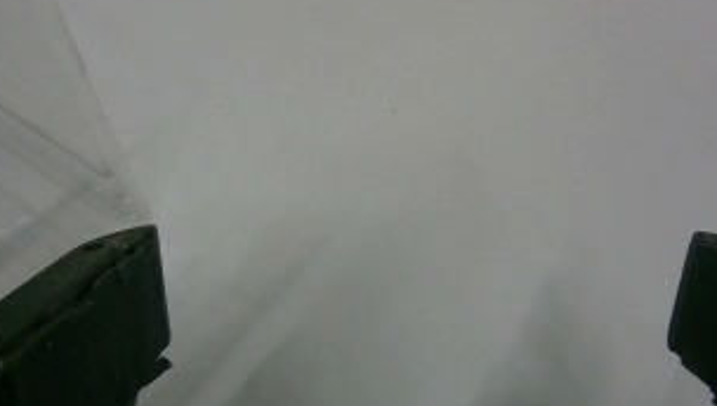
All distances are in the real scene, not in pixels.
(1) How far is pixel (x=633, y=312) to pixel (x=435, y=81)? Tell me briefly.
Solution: Looks like 0.099 metres.
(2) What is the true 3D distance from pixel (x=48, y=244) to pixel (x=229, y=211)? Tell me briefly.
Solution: Close to 0.046 metres.
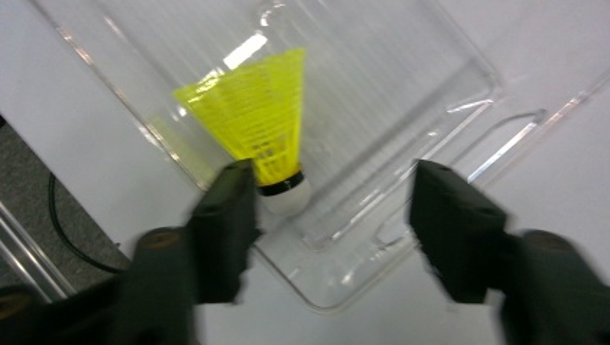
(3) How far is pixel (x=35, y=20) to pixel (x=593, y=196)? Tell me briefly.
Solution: Looks like 0.352 metres.
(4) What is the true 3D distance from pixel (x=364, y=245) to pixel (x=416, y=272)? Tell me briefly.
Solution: Close to 0.037 metres.
